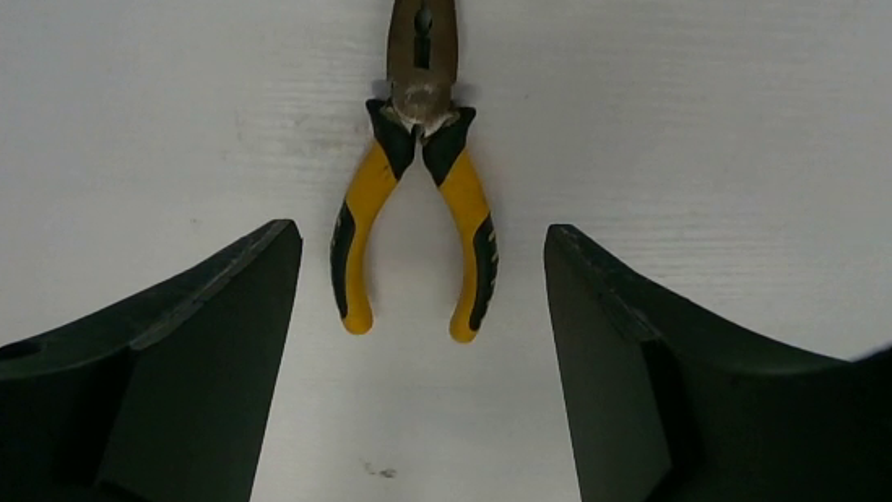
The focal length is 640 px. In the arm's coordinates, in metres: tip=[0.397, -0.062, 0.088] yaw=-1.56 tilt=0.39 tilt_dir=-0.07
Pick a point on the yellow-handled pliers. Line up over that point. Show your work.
Yellow-handled pliers: pixel (420, 111)
Going straight down, the gripper lands at: (420, 129)
Error right in the picture ≈ 0.000 m
Error up in the picture ≈ 0.007 m
Picture right, in the arm's axes = (cos(yaw), sin(yaw)) = (cos(-1.56), sin(-1.56)) = (0.011, -1.000)
Picture up, in the arm's axes = (-sin(yaw), cos(yaw)) = (1.000, 0.011)
Move = error right * picture right + error up * picture up = 0.000 * (0.011, -1.000) + 0.007 * (1.000, 0.011) = (0.007, 0.000) m
Target = tip + move = (0.397, -0.062) + (0.007, 0.000) = (0.404, -0.062) m
Distance to move = sqrt(0.007^2 + 0.000^2) = 0.007 m
Already lined up (within 0.02 m)? 0.007 < 0.02, so yes
